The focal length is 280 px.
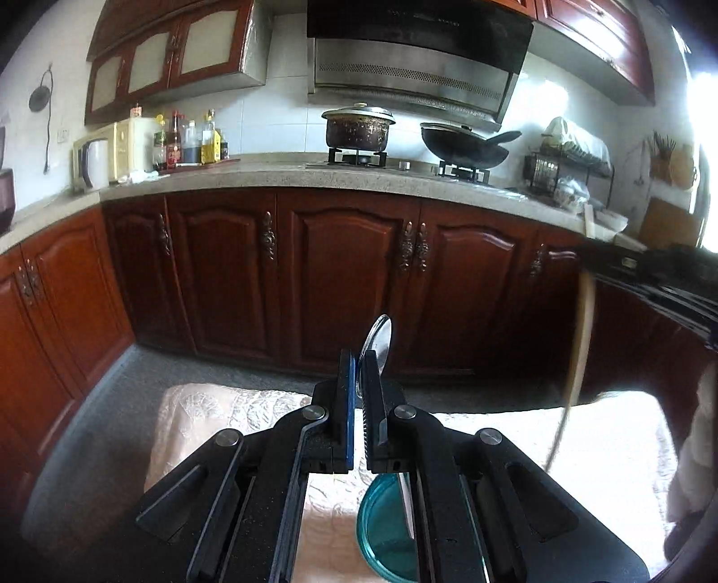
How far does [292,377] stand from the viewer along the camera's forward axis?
3.537 feet

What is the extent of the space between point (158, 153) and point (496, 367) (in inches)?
66.27

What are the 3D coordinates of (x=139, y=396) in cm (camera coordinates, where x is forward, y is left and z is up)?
(82.2, 88.6, -42.1)

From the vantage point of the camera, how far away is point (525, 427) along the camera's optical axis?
0.286 meters

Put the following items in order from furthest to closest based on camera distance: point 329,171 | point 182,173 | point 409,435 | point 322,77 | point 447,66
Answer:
point 322,77 > point 447,66 > point 182,173 > point 329,171 > point 409,435

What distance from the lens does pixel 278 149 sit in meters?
1.128

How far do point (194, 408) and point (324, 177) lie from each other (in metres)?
0.597

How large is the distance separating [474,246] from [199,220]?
833 millimetres

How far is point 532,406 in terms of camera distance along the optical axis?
3.095 ft

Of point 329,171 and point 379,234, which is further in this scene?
point 379,234

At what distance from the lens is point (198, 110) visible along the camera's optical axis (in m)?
1.003

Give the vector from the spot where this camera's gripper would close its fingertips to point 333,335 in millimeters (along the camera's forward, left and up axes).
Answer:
(798, 72, -107)

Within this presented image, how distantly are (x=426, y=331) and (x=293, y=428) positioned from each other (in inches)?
34.51

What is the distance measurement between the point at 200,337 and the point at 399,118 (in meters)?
1.248

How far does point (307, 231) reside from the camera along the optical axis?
756 mm

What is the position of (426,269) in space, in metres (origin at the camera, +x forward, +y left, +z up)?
(0.797, -0.209, 0.071)

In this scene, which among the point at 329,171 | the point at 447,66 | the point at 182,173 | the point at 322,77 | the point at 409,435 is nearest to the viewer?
the point at 409,435

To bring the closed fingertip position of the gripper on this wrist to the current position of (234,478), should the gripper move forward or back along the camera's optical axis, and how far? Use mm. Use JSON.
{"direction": "back", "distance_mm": 74}

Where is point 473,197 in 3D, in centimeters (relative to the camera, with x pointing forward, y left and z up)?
(66.8, -31.9, 26.1)

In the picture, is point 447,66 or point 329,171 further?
point 447,66

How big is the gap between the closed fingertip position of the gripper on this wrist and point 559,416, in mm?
363

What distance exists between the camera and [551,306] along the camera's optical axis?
0.834 m

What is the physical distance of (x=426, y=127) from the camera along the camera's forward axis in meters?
0.815

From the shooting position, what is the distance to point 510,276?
31.10 inches

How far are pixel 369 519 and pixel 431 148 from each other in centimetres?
101.9

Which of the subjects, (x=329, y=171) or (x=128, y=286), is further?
(x=128, y=286)

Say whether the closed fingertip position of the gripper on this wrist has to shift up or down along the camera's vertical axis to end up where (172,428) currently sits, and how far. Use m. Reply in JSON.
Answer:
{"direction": "down", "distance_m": 0.138}
